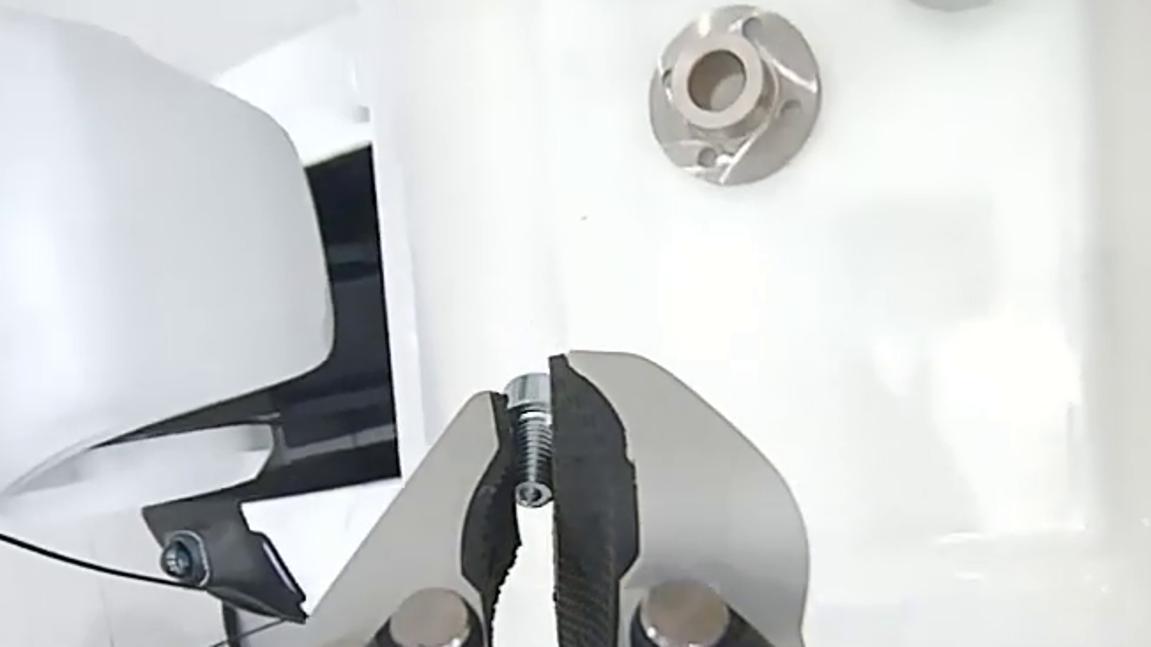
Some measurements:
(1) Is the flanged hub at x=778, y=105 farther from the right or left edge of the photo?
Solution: left
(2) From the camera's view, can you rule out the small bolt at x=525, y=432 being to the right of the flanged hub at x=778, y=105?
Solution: yes
